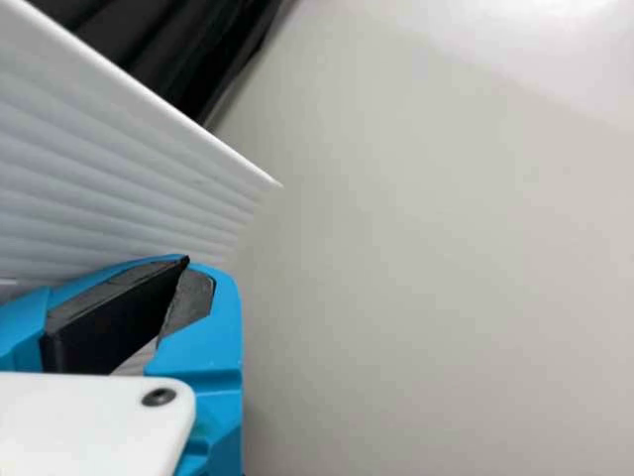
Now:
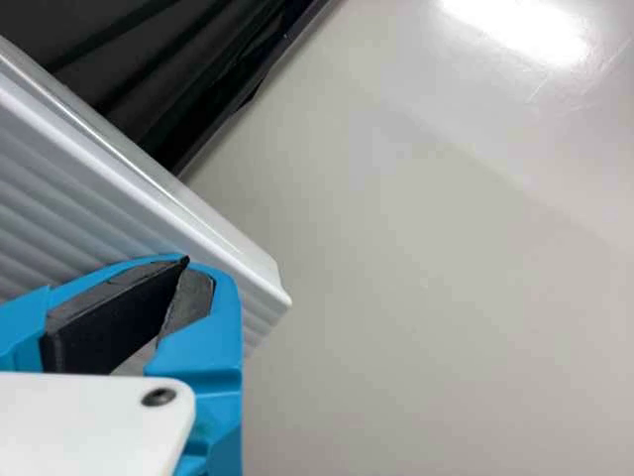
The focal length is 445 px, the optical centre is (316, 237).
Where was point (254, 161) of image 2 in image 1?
[268, 110]
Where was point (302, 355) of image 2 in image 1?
[333, 293]
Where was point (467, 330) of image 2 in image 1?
[496, 252]
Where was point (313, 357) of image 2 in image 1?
[343, 294]
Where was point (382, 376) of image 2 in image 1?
[413, 306]
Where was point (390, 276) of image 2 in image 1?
[414, 207]
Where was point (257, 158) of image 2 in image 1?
[270, 106]
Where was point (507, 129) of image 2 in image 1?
[527, 38]
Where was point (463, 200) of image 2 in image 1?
[484, 120]
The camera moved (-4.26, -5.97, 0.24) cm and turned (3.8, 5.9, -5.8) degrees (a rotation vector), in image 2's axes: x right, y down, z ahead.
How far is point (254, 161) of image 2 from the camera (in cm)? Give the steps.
In image 1: (268, 110)
Lens distortion: small
Without the rotation = (268, 110) rotated by (-3.8, -5.9, 5.8) degrees = (234, 133)
Parallax in y = 133 - 161 = -28 px
Pixels from centre = 133 - 237 = -104 px
Depth = (focal length * move down - pixels from centre * move ahead) / parallax = (445 * (-5.97) - (-104) * 0.24) / (-28) = (-2656.65 - (-24.96)) / (-28) = -2631.69 / (-28) = 94.0 cm
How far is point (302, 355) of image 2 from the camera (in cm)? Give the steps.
In image 1: (333, 293)
Lens distortion: small
Without the rotation = (333, 293) rotated by (-3.8, -5.9, 5.8) degrees = (280, 323)
Parallax in y = 323 - 355 = -32 px
Pixels from centre = 323 - 237 = 86 px
Depth = (focal length * move down - pixels from centre * move ahead) / parallax = (445 * (-5.97) - 86 * 0.24) / (-32) = (-2656.65 - 20.64) / (-32) = -2677.29 / (-32) = 83.7 cm
